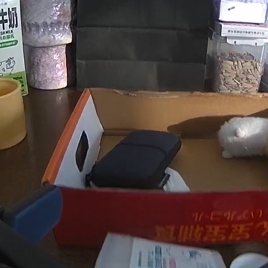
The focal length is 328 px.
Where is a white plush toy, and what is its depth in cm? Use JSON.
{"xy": [243, 135], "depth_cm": 39.5}
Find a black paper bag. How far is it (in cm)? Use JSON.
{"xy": [145, 8], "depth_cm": 58.7}
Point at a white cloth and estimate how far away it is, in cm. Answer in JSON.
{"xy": [177, 183], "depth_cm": 34.6}
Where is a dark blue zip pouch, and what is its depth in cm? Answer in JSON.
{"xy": [134, 161], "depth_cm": 33.6}
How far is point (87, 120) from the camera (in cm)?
39.0
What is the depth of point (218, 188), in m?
0.359
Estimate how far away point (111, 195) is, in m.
0.233
